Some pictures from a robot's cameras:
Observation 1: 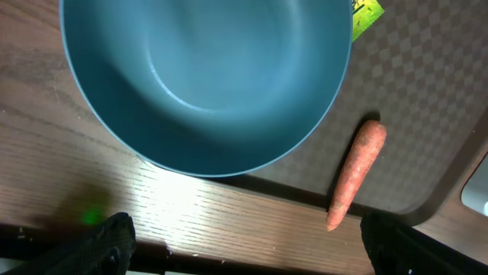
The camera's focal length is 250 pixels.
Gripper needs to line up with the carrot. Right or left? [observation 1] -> right
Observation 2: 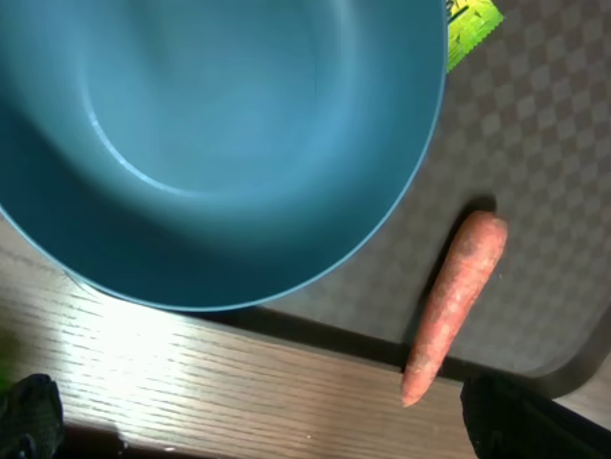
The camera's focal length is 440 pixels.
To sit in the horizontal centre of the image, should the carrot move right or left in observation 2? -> left
